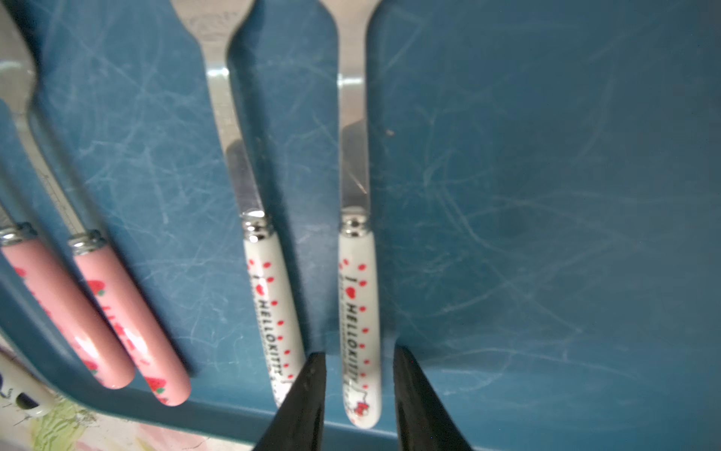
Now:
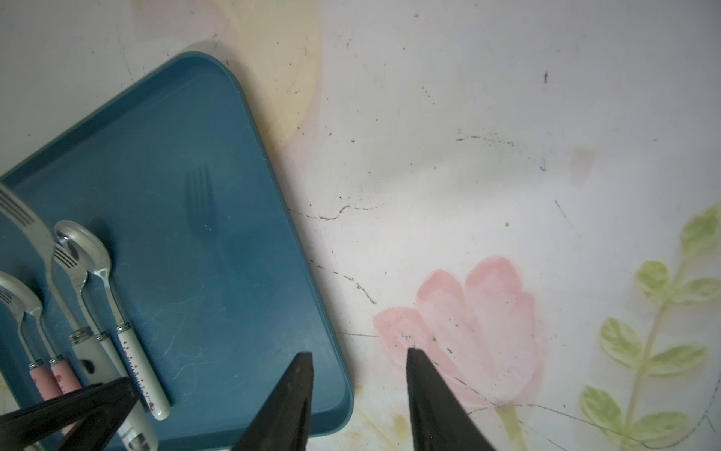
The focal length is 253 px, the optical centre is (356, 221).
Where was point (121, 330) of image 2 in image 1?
[345, 228]
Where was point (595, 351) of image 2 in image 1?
out of view
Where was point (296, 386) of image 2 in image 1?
on the gripper
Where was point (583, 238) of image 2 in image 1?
out of view
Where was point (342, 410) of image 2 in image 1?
out of view
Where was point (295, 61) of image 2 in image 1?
out of view
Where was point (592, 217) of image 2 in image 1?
out of view
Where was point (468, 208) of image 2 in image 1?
out of view
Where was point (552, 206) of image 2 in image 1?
out of view
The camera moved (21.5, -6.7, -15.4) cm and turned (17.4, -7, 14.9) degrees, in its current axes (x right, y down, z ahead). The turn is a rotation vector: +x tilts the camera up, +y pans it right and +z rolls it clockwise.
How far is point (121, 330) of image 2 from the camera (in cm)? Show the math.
Match in image 1: (345, 228)
Lens distortion: small
With the camera's turn undone = (345, 228) rotated by (-17.4, 7, -14.9) degrees = (389, 306)
Shift in x = 389 - 121 = 268 px
Pixels from centre = 389 - 356 = 33 px
Depth = (focal length × move right - pixels from centre × move ahead) / shift = (253 × 21.5 - 33 × (-15.4)) / 268 = (5439.5 - (-508.2)) / 268 = 5947.7 / 268 = 22.2 cm
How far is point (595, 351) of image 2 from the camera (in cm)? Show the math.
Match in image 1: out of view, so can't triangulate
Depth ≈ 15.4 cm
